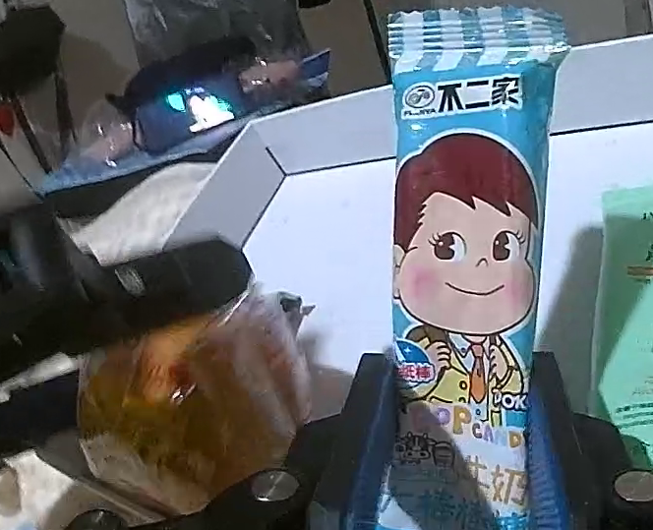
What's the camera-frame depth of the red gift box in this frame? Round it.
No red gift box in view, so I can't say.
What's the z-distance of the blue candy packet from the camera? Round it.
11 centimetres.
